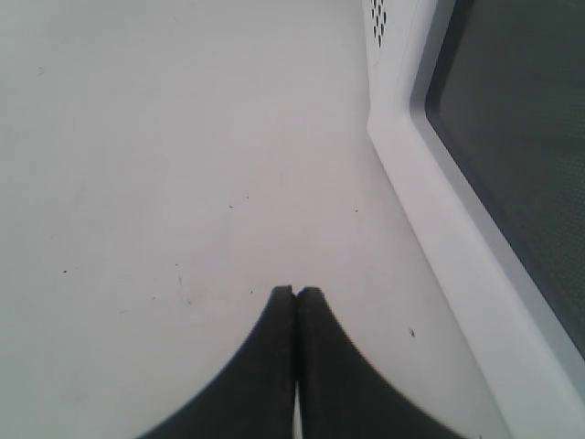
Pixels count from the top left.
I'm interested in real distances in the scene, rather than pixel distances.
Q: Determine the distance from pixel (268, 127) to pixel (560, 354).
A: roughly 278 millimetres
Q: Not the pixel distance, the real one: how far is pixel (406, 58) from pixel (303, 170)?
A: roughly 111 millimetres
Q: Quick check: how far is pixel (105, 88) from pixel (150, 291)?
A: roughly 239 millimetres
